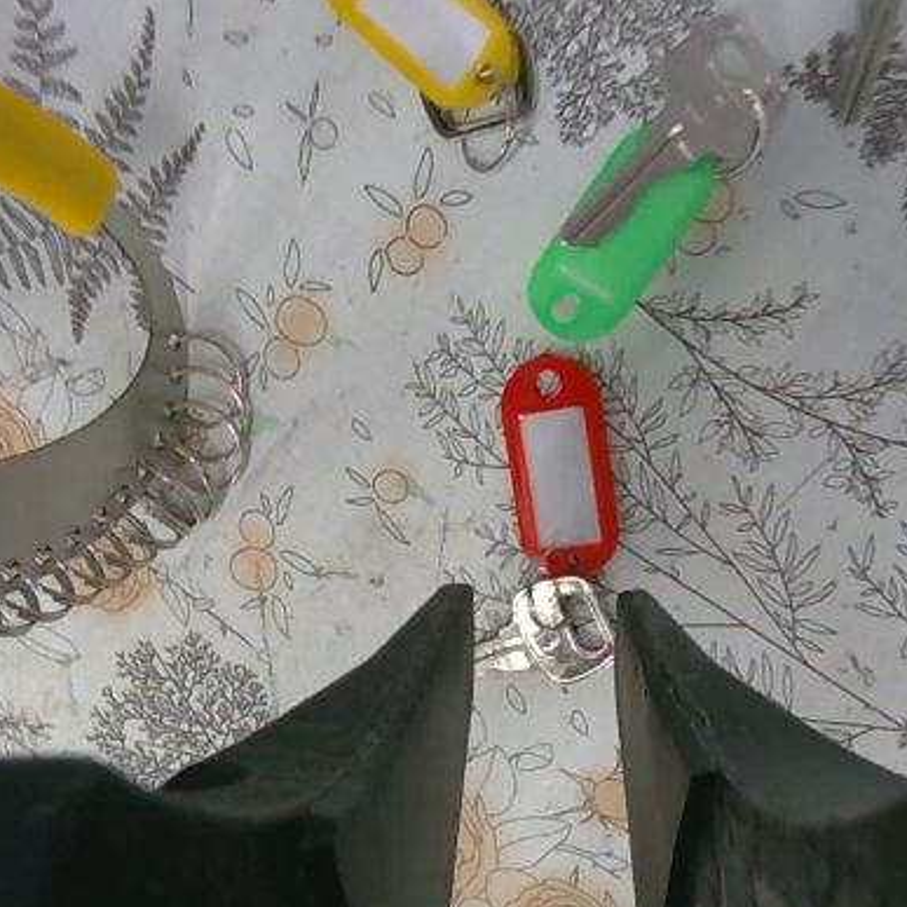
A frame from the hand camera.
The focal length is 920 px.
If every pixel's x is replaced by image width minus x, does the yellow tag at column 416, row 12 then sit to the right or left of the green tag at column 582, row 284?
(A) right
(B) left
(A)

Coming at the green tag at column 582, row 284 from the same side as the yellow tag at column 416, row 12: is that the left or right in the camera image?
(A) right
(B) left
(B)

